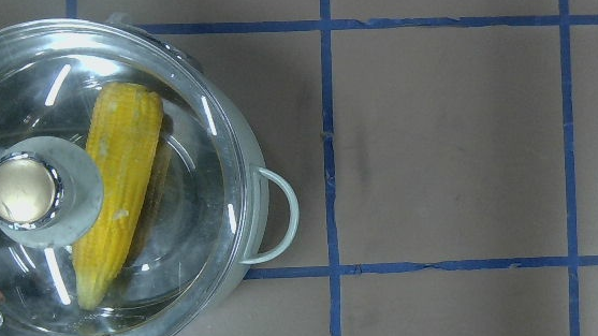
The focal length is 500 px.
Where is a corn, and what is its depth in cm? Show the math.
Position in the image: (116, 200)
Endpoints: (90, 309), (135, 84)
Span in pixels = sqrt((135 - 90)**2 + (309 - 84)**2) = 229 px
True span ~ 18.4 cm
Distance from the camera = focal length * true span / span in pixels = 500 * 18.4 / 229 = 40.2 cm
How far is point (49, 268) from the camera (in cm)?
39.9
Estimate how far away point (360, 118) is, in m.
0.482
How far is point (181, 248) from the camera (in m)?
0.437
